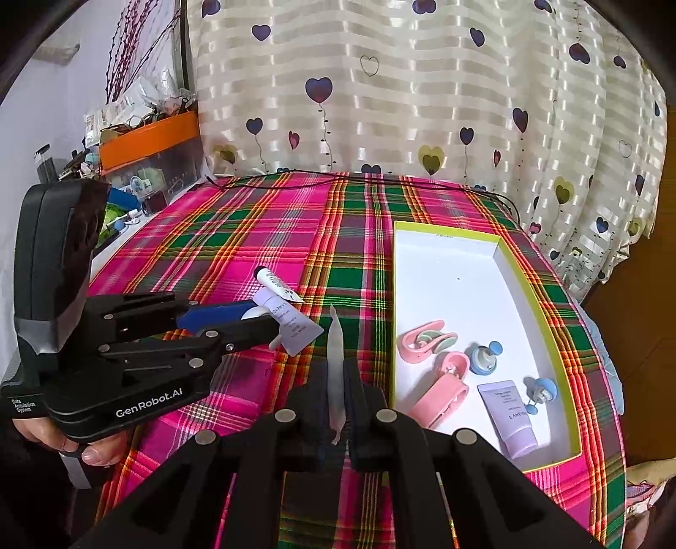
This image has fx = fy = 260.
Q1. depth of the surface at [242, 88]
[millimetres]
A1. 433

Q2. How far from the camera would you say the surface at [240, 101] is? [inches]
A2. 17.9

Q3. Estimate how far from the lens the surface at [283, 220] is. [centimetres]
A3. 38.8

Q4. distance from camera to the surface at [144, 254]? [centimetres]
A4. 34.8

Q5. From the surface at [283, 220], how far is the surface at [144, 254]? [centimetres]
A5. 25.0

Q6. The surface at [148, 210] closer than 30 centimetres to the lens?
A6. no

